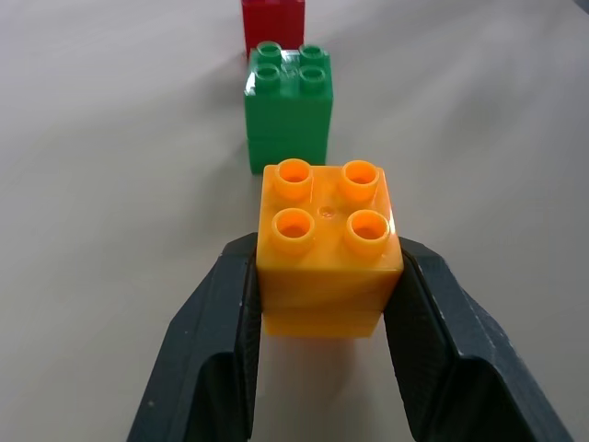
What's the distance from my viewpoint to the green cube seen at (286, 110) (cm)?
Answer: 13.0 centimeters
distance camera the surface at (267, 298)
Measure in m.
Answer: 0.087 meters
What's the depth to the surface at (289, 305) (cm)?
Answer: 8.8 centimeters
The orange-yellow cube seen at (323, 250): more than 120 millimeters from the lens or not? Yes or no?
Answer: no
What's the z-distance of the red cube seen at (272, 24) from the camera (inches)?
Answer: 7.3 inches
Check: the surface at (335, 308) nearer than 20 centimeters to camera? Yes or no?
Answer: yes
